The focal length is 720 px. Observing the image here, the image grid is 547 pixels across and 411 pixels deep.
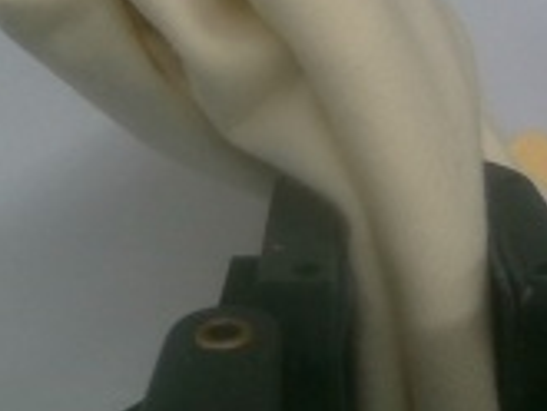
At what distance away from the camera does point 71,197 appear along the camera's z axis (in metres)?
0.195

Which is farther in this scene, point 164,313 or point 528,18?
point 528,18

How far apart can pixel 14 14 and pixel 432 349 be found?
6.8cm

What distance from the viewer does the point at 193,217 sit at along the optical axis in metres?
0.202

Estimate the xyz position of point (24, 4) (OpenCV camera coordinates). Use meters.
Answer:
(-0.032, -0.026, 0.095)

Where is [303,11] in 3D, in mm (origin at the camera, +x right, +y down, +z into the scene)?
(4, -23, 85)

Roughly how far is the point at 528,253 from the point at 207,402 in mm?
42

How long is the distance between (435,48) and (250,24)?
0.088ft

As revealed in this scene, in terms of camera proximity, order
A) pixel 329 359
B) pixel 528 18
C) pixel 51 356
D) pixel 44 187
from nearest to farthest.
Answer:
pixel 329 359 → pixel 51 356 → pixel 44 187 → pixel 528 18

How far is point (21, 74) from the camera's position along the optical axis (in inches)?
8.25

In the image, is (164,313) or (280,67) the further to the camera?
(164,313)

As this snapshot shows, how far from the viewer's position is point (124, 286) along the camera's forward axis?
18.7 centimetres

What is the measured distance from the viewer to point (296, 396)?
0.258 ft

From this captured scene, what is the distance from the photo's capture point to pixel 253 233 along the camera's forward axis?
20.5cm

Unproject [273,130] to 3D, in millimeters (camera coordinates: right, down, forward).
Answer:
(0, -10, 93)

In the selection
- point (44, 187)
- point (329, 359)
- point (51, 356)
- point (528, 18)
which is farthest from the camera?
point (528, 18)

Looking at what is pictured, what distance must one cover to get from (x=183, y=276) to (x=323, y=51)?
0.386 ft

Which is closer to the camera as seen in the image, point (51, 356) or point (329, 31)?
point (329, 31)

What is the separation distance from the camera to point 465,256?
0.281ft

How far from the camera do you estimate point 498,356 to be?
0.266 feet

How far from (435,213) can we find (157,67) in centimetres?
4.2

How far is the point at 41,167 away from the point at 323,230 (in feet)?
0.424

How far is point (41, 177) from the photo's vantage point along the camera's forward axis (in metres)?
0.196
